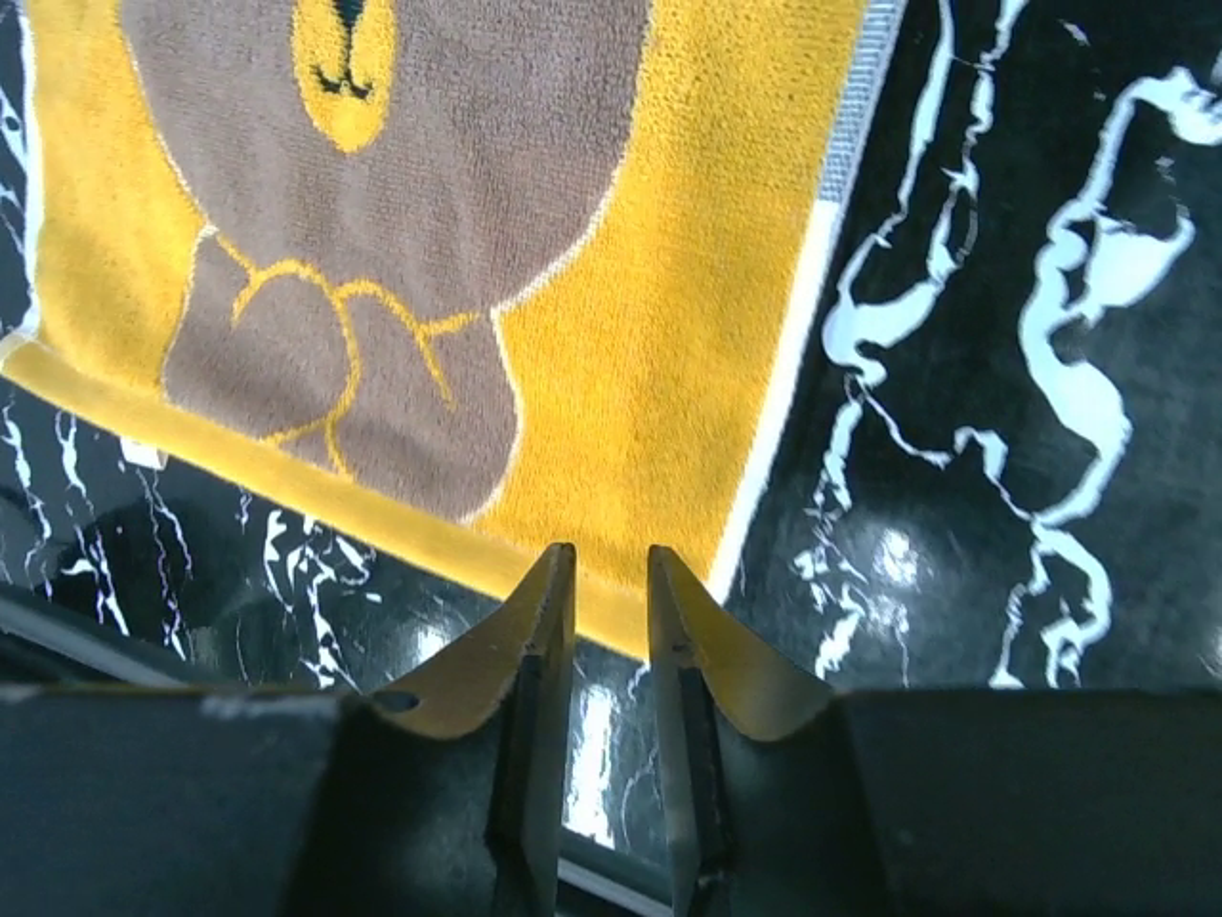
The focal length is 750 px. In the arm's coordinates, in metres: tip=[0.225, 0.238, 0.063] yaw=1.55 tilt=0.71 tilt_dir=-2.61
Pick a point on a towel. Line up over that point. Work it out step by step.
Towel: at (447, 272)
Going straight down, the gripper lands at: (676, 505)
Gap right in the picture ≈ -0.064 m
Gap up in the picture ≈ 0.056 m
Picture right, in the arm's axes = (cos(yaw), sin(yaw)) = (cos(1.55), sin(1.55)) = (0.021, 1.000)
Picture up, in the arm's axes = (-sin(yaw), cos(yaw)) = (-1.000, 0.021)
Move = gap right × picture right + gap up × picture up = -0.064 × (0.021, 1.000) + 0.056 × (-1.000, 0.021) = (-0.057, -0.063) m
New position = tip + move = (0.225, 0.238) + (-0.057, -0.063) = (0.168, 0.175) m
Distance to move = √((-0.057)² + (-0.063)²) = 0.085 m
Lined up to begin with (within 0.02 m)? 0.085 ≥ 0.02, so no
